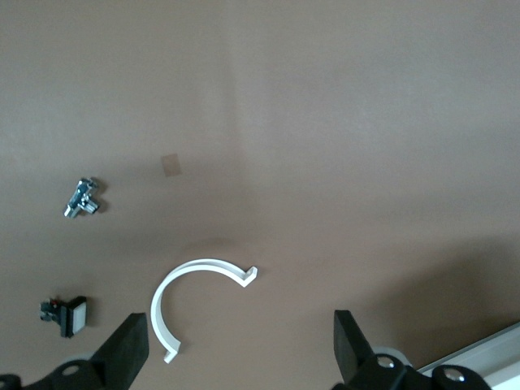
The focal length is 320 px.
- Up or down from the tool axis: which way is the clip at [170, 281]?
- Down.
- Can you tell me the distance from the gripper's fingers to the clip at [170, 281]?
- 317 mm.
